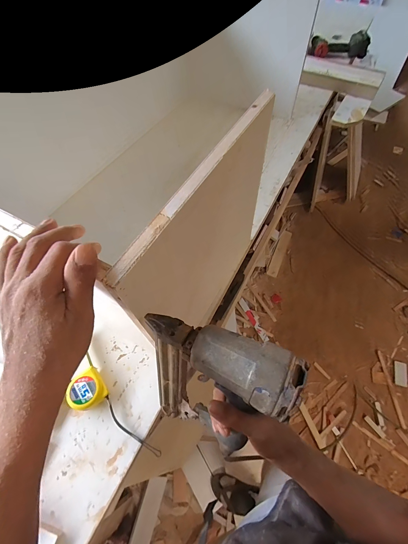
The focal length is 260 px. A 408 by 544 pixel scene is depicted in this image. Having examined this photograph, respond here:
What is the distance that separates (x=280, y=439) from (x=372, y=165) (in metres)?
2.153

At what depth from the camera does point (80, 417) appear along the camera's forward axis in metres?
0.487

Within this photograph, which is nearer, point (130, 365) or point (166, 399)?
point (166, 399)

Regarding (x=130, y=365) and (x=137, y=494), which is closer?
(x=130, y=365)

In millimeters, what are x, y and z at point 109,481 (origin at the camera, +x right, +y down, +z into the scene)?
(-163, 361, 442)

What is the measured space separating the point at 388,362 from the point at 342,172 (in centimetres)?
134.2

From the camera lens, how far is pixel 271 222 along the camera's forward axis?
970mm

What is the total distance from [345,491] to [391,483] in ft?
3.703

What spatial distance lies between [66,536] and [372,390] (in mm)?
1282

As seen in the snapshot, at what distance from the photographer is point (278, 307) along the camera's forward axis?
1.418 metres

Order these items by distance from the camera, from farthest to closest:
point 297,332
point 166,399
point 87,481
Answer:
point 297,332, point 87,481, point 166,399

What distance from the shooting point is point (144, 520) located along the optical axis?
983mm

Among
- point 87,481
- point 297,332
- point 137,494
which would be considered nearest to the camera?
point 87,481

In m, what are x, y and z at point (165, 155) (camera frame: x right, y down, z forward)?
(-0.122, -0.373, 0.824)

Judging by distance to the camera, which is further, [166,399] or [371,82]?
[371,82]

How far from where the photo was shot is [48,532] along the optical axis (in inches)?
15.48

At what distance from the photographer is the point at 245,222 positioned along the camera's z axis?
1.935 feet

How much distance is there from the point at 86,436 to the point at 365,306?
1.437m

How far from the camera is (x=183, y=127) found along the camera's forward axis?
859mm

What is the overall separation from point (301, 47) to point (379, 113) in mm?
1285

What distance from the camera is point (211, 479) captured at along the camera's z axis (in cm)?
101.4

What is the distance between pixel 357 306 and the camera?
1.396 metres

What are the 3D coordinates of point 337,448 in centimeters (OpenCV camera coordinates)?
(56.3, 74.7, 108.3)
